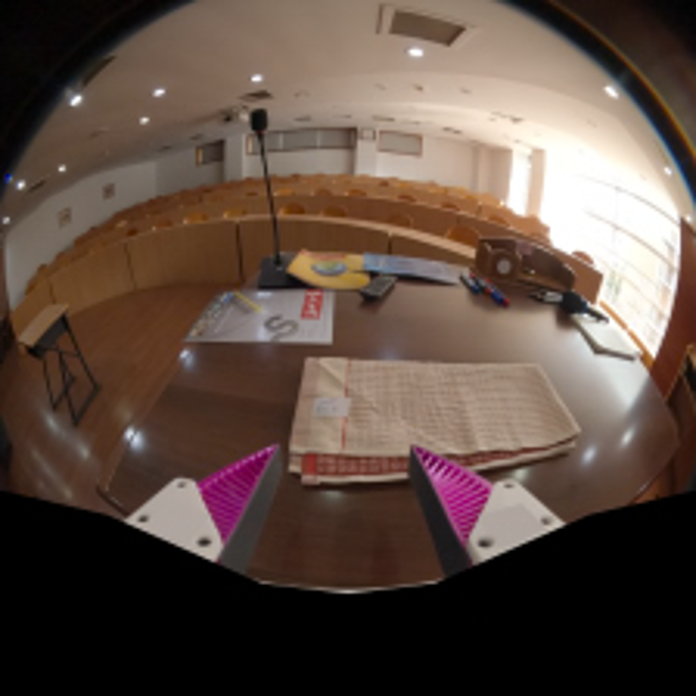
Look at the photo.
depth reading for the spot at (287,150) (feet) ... 18.3
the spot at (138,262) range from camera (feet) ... 8.7
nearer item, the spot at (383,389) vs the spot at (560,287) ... spot at (383,389)
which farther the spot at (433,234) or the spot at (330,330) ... spot at (433,234)
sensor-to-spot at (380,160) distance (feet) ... 18.7
